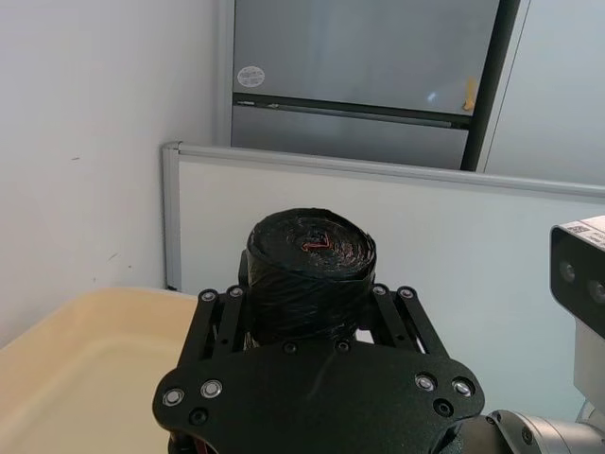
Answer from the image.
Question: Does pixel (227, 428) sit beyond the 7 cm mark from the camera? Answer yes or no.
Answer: Yes

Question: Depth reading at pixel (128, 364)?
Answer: 49.7 cm

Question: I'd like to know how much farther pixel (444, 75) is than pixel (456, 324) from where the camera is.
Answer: 21.3 cm

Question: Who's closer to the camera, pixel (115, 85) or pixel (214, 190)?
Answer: Pixel (115, 85)

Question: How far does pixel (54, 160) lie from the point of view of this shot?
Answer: 45.8 cm

